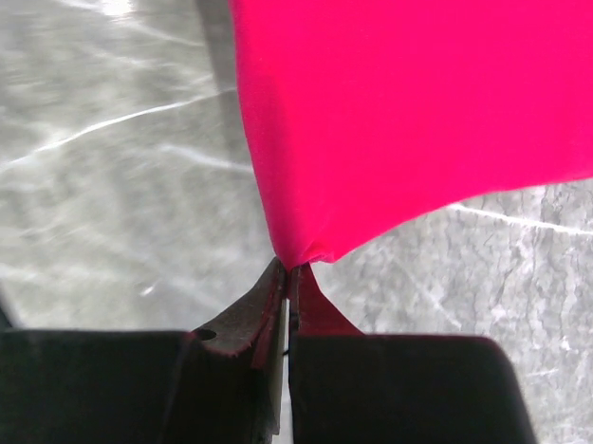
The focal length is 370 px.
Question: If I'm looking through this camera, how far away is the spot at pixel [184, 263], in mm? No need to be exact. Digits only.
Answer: 208

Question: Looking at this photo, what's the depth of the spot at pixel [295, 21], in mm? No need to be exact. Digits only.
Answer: 160

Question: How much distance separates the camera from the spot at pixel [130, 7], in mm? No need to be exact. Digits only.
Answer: 156

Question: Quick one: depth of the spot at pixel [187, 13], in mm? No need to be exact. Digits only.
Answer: 160

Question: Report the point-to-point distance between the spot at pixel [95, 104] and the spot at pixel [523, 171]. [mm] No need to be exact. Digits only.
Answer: 226

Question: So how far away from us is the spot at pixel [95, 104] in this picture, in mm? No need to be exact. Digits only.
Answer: 169

